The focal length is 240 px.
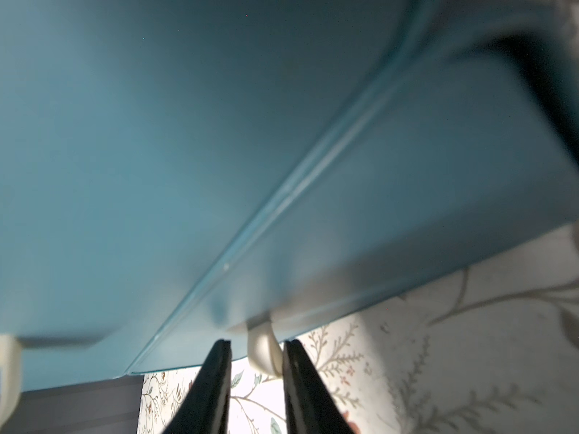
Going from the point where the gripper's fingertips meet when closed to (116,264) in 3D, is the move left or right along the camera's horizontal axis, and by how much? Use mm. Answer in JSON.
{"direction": "left", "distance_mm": 22}

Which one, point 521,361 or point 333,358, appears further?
point 333,358

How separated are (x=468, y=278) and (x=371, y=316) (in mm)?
37

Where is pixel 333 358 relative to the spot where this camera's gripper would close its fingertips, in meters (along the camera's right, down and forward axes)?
(0.031, 0.011, 0.021)

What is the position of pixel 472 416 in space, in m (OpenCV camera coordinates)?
(0.051, 0.053, 0.077)

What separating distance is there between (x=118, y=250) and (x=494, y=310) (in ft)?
0.319

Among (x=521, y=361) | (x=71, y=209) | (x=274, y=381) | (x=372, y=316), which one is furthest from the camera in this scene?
(x=274, y=381)

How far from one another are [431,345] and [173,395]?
0.325 metres

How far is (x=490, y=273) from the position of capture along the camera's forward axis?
0.258 feet

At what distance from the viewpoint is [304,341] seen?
13.2 cm

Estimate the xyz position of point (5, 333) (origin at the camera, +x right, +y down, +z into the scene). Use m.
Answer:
(-0.073, 0.028, 0.054)

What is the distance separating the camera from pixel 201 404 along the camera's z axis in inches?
2.38

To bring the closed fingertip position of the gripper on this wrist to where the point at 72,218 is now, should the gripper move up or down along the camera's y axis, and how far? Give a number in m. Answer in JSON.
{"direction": "up", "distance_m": 0.049}

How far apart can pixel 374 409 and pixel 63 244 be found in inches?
4.42

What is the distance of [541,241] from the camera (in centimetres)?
7.2

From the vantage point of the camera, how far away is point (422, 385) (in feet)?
0.285

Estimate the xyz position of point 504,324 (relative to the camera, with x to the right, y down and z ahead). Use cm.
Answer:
(5.8, 2.7, 7.5)

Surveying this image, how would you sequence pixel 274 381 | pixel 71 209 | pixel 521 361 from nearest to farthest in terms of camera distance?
pixel 71 209
pixel 521 361
pixel 274 381

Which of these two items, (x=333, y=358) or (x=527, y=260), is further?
(x=333, y=358)

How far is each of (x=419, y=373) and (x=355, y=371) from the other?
0.088ft

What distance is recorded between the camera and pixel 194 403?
61mm

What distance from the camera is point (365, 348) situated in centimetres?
10.5

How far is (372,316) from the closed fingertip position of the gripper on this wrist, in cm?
4.7

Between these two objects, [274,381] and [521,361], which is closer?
[521,361]

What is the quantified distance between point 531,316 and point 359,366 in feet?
0.191

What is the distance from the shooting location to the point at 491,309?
77 millimetres

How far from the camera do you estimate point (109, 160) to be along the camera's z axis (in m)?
0.032
